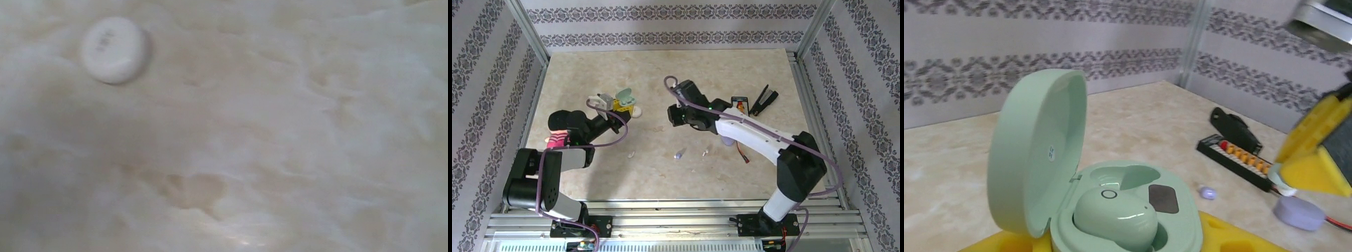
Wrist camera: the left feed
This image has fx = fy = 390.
The white round case located at (116, 51) has a width of 5.0 cm.
